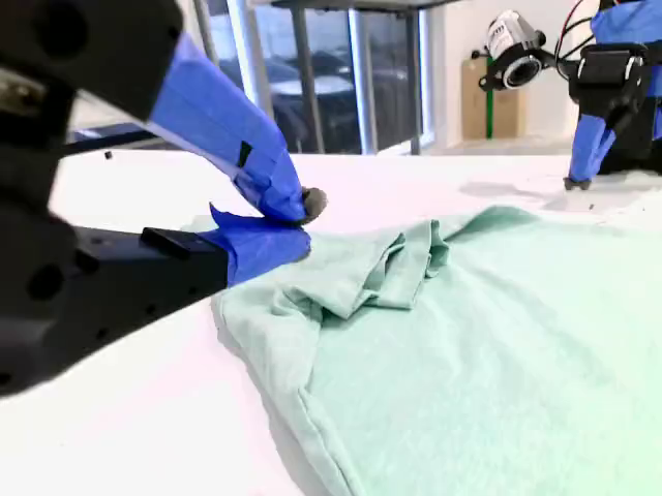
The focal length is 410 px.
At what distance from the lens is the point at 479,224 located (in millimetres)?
230

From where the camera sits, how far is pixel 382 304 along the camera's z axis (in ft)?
0.567
